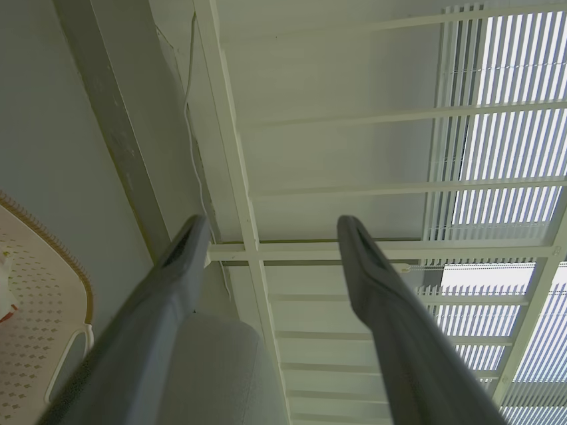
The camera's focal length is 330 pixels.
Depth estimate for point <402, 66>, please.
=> 34.7 inches
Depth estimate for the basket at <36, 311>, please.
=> 17.4 inches
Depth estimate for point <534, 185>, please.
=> 31.5 inches
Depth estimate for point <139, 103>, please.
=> 27.5 inches
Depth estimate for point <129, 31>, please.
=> 26.3 inches
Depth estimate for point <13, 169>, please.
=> 18.5 inches
